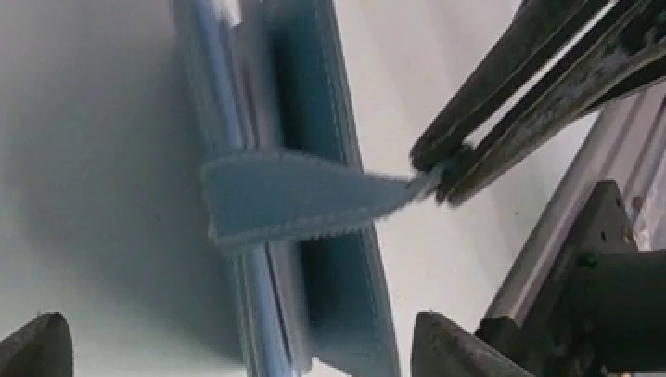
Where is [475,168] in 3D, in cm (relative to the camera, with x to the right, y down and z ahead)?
(2.5, -0.3, 14.5)

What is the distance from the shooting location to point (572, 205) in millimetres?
468

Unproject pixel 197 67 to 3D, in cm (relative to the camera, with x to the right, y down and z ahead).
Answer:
(-3.0, -2.6, 17.4)

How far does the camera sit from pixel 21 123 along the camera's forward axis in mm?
188

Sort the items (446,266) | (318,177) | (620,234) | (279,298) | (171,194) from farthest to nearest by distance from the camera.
(620,234)
(446,266)
(171,194)
(279,298)
(318,177)

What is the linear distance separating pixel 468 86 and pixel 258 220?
0.049 m

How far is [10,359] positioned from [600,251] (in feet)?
1.275

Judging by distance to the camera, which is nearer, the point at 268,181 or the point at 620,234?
the point at 268,181

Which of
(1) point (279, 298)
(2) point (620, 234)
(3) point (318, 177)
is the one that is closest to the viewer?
(3) point (318, 177)

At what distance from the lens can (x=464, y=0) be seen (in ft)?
1.320

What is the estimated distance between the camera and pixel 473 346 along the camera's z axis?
124 mm

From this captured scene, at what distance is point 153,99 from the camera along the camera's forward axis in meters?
0.224

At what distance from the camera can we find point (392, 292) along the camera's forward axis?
0.307m

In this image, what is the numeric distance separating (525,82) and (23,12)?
12.5 cm

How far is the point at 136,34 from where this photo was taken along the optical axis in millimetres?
224

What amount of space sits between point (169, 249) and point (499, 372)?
0.128 m

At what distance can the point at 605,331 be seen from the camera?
0.410m

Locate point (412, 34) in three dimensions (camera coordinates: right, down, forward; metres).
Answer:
(0.033, -0.066, 0.353)

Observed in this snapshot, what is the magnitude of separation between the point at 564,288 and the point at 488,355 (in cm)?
31.1

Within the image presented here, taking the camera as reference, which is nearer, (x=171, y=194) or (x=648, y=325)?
(x=171, y=194)

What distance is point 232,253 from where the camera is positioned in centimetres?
16.8

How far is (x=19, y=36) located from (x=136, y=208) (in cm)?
5.3

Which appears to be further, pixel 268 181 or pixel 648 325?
pixel 648 325
